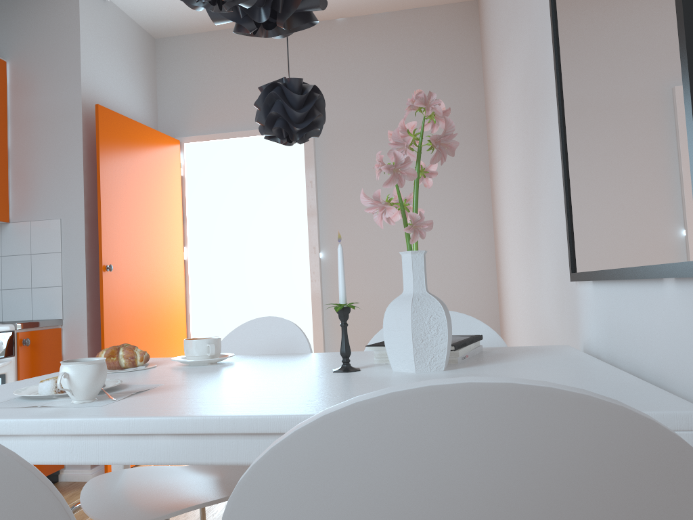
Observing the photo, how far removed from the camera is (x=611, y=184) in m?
1.13

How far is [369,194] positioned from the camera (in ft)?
12.9

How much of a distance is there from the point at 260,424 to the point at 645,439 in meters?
0.52

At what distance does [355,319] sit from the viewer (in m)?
3.89

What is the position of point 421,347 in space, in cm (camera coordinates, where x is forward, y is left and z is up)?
(116, -18, -18)

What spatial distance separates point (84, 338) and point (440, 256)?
7.07ft

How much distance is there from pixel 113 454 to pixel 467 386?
64 centimetres

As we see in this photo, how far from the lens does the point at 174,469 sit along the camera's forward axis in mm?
1726

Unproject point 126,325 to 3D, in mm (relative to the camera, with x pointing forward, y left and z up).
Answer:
(3405, 1144, -409)

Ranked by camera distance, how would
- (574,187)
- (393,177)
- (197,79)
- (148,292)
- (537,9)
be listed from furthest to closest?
(197,79), (148,292), (537,9), (574,187), (393,177)

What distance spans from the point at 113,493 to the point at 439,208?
2787mm

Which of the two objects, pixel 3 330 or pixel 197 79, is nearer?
pixel 3 330

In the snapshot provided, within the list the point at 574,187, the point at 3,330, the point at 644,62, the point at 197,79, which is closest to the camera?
the point at 644,62

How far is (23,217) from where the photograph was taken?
3352 millimetres

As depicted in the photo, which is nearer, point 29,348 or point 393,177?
point 393,177

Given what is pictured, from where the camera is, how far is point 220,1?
104 cm

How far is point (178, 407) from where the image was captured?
927 mm

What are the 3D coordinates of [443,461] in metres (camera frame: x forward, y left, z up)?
(0.45, -0.09, -0.15)

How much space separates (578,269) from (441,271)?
2367 mm

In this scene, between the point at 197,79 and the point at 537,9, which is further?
the point at 197,79

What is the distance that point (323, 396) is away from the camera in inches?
37.8

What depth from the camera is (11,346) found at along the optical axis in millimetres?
2865

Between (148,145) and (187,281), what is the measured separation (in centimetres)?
94
